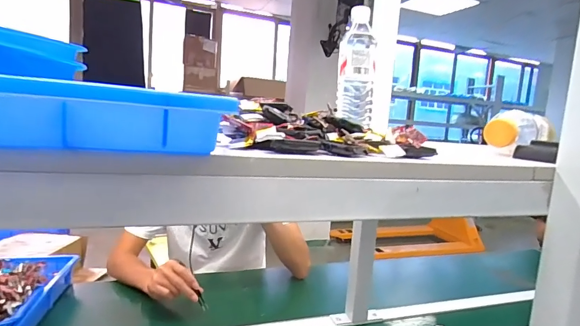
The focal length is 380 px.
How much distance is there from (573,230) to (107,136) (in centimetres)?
45.0

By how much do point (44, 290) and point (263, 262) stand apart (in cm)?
59.7

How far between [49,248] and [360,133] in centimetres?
217.8

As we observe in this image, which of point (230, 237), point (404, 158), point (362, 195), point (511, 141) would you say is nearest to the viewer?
point (362, 195)

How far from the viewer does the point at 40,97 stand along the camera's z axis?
0.766ft

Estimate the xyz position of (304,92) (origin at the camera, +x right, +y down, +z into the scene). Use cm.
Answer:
(10.9, -50.8, 270.3)

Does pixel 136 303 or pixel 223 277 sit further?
pixel 223 277

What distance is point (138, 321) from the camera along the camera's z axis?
0.814 meters

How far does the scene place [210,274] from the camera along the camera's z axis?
3.653 ft

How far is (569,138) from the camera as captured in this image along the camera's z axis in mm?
393

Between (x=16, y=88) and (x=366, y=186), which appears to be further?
(x=366, y=186)

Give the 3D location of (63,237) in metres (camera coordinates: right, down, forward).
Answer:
(-1.242, 0.409, 2.120)

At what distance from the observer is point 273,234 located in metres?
0.969

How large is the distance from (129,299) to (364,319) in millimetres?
529

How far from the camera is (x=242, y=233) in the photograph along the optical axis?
110.3cm

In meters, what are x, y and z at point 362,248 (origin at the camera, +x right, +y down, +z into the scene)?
(0.156, 0.183, 0.798)

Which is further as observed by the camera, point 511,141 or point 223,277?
point 223,277

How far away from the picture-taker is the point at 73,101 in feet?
0.793

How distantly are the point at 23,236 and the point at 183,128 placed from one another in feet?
8.792

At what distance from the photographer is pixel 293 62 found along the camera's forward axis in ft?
9.207

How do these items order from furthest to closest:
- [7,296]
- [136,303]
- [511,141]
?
[136,303] → [7,296] → [511,141]

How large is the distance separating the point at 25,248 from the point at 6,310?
1.928 metres

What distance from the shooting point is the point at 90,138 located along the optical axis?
0.835 ft
